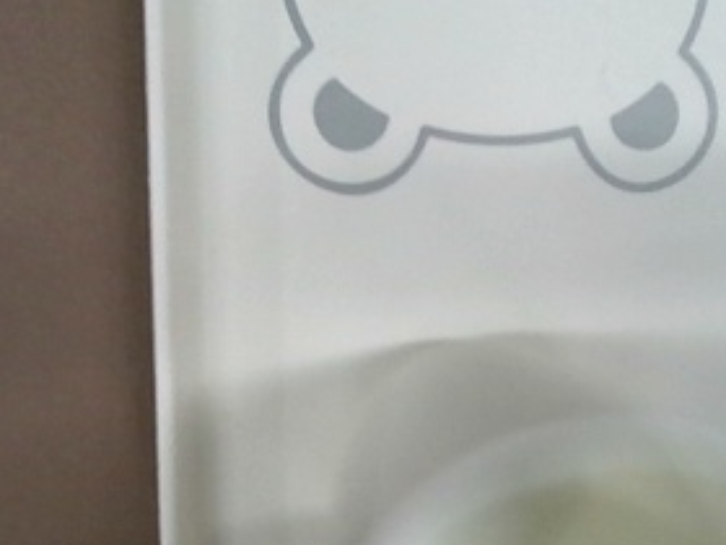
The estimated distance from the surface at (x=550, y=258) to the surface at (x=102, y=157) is 9.3 cm.
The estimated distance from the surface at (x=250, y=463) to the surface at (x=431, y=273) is 5.3 cm.
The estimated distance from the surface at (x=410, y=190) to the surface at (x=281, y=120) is 2.9 cm.
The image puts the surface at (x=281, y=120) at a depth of 20.1 cm.
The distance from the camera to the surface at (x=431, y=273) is 20.7 cm.
